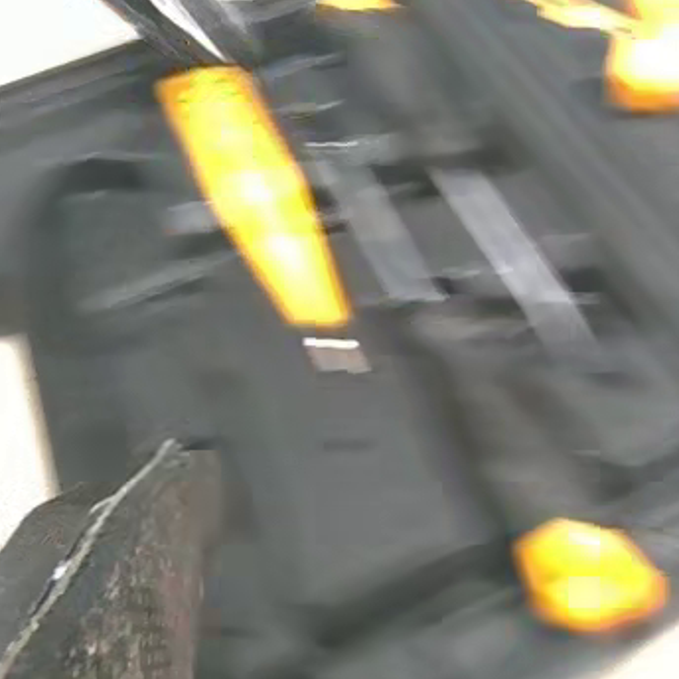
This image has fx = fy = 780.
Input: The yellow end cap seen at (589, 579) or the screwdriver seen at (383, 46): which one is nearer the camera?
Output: the yellow end cap
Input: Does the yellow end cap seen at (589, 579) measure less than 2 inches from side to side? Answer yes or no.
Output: yes
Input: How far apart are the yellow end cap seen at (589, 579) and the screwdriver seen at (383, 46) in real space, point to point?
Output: about 17.7 centimeters
